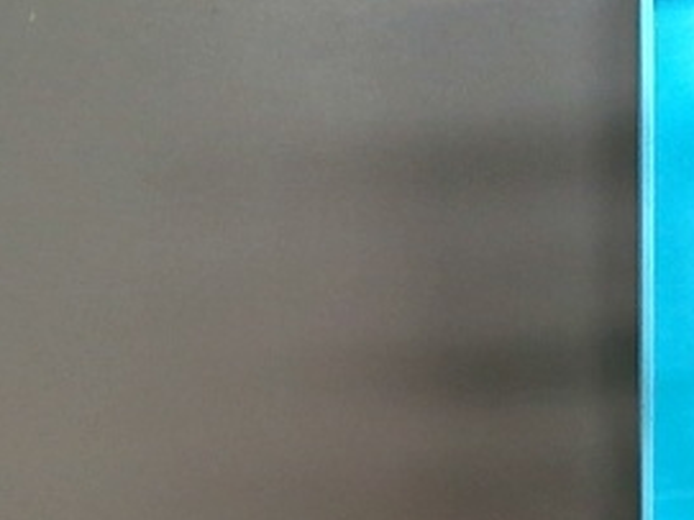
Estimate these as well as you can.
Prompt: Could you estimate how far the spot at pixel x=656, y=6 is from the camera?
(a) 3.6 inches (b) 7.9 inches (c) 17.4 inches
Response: c

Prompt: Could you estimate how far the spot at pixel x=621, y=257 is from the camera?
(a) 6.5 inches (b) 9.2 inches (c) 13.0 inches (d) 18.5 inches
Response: d

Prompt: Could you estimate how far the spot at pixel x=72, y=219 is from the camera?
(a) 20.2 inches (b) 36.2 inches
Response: a

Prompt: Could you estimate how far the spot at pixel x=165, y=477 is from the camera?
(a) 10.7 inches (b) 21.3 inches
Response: b

